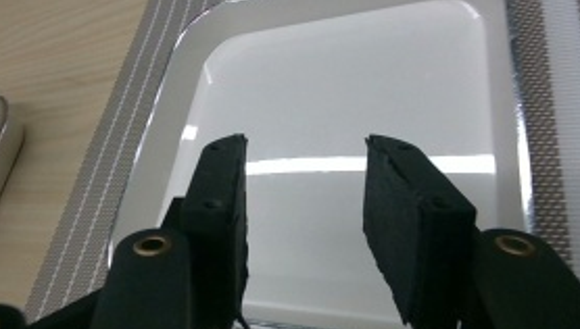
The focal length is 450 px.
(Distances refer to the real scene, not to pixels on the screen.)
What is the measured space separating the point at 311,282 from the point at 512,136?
0.281 ft

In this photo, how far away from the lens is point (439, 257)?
0.072m

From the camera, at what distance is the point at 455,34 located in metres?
0.186

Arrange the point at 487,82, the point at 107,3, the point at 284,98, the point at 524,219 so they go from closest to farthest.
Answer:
the point at 524,219 < the point at 487,82 < the point at 284,98 < the point at 107,3

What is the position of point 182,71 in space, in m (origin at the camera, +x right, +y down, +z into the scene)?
(-0.056, -0.049, 0.232)

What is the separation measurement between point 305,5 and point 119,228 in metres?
0.138

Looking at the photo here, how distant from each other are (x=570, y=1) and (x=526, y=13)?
0.015 meters

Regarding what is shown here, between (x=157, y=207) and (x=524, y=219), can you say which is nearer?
(x=524, y=219)

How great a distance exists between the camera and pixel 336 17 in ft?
0.712

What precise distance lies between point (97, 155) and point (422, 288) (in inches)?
8.28

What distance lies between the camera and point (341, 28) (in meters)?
0.213

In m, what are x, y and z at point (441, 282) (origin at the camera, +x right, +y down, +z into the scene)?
(0.023, 0.018, 0.073)

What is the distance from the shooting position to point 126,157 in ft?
0.754

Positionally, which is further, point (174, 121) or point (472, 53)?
point (174, 121)

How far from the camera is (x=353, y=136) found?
0.605 feet

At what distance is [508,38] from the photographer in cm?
17.4

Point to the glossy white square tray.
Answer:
(368, 132)

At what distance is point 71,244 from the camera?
0.217m
